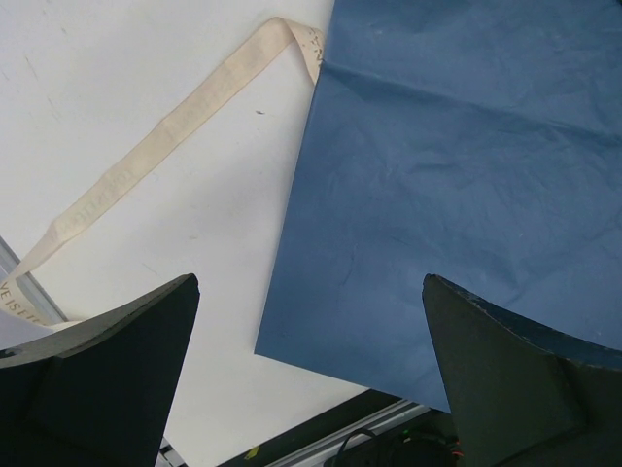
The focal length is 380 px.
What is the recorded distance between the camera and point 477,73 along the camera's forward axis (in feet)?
0.919

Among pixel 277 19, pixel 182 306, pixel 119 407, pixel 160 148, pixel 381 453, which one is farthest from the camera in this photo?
pixel 381 453

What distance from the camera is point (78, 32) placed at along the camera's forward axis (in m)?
0.303

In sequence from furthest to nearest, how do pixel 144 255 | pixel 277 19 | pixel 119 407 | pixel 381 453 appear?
pixel 381 453 → pixel 144 255 → pixel 277 19 → pixel 119 407

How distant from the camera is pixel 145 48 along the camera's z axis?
301mm

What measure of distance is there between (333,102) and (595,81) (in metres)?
0.194

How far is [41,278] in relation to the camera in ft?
1.195

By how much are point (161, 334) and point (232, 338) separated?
26.0 cm

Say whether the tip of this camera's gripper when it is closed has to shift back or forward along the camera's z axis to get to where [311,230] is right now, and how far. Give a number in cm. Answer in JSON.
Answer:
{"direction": "forward", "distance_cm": 17.5}

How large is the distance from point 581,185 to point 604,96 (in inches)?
2.62

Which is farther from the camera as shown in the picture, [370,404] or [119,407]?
[370,404]

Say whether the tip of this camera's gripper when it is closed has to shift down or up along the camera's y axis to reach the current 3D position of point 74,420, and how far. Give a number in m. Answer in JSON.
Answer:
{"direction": "down", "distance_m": 0.017}

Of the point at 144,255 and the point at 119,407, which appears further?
the point at 144,255

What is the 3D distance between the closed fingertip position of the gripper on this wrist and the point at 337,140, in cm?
18.4

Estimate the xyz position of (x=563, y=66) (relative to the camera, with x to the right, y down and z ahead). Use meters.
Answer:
(0.180, -0.131, 0.273)

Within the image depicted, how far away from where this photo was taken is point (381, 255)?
324 mm

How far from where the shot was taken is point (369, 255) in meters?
0.325

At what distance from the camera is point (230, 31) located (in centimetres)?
29.3

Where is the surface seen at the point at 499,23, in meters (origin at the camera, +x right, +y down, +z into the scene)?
(0.131, -0.161, 0.270)

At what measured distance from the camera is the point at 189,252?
344 mm

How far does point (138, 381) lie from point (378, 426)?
0.328 meters

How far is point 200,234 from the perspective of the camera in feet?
1.111

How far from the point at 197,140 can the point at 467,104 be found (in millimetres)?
220

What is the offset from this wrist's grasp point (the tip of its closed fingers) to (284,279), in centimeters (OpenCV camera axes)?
(-3.0, 1.5, 18.9)

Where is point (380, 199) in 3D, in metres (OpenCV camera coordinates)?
(0.050, -0.036, 0.312)

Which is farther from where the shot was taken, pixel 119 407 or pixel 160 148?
pixel 160 148

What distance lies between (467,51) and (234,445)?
42.6cm
